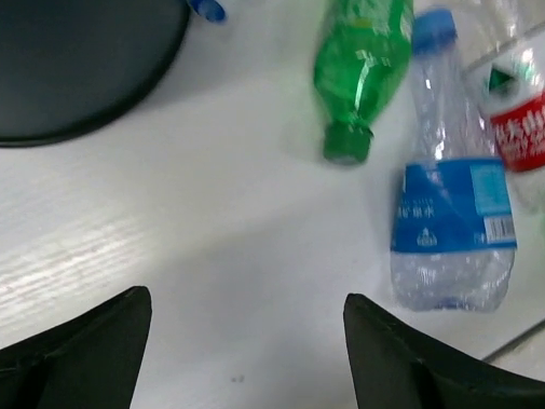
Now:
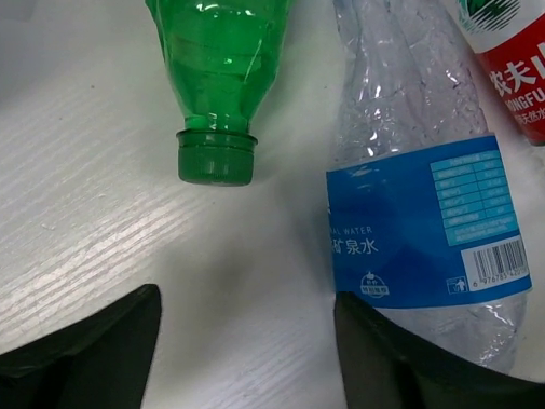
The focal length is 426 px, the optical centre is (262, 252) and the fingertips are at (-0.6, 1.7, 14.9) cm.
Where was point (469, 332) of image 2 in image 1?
[483, 270]
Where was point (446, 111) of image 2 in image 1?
[477, 141]
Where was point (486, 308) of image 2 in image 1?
[494, 254]
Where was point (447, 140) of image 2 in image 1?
[477, 157]
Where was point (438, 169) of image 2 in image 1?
[474, 170]
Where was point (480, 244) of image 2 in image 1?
[494, 215]
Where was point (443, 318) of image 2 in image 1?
[468, 259]
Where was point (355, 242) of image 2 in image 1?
[420, 208]
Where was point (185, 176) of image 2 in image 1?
[327, 152]
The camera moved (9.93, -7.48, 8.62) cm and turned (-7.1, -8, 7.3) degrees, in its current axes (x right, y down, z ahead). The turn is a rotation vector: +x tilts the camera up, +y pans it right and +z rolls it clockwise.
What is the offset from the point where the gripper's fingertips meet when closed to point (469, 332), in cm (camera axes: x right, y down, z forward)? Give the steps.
Same point in image 1: (483, 270)
Lens distortion: small
Corrected for the turn = (483, 270) rotated by (7.1, 8, -7.3) degrees = (564, 181)
Shift in y = 181 - 332 = -151 px
Pixels from centre = 181 - 252 = -71 px
Depth = (focal length * move down - pixels from centre * move ahead) / shift = (426 * (-7.48) - (-71) * 8.62) / (-151) = (-3186.48 - (-612.02)) / (-151) = -2574.46 / (-151) = 17.0 cm
Right of the camera = (x - centre x) * depth / focal length = (469 - 262) * 17.0 / 426 = 8.3 cm
Down from the camera = (y - centre y) * depth / focal length = (332 - 252) * 17.0 / 426 = 3.2 cm
From the fingertips = (right, down, depth) - fingertips = (8.3, 3.2, 17.0) - (-0.6, 1.7, 14.9) = (8.9, 1.5, 2.1) cm
Between the fingers? no
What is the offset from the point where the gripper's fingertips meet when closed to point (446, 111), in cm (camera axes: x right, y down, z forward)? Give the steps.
Same point in image 1: (477, 141)
Lens distortion: small
Corrected for the turn = (477, 141) rotated by (7.1, 8, -7.3) degrees = (548, 35)
Shift in x = 548 - 446 = 102 px
Pixels from centre = 548 - 262 = 286 px
Depth = (focal length * move right - pixels from centre * move ahead) / shift = (426 * 9.93 - 286 * 8.62) / 102 = (4230.18 - 2465.32) / 102 = 1764.86 / 102 = 17.3 cm
Right of the camera = (x - centre x) * depth / focal length = (446 - 262) * 17.3 / 426 = 7.5 cm
Down from the camera = (y - centre y) * depth / focal length = (111 - 252) * 17.3 / 426 = -5.7 cm
From the fingertips = (right, down, depth) - fingertips = (7.5, -5.7, 17.3) - (-0.6, 1.7, 14.9) = (8.1, -7.4, 2.4) cm
Between the fingers? no
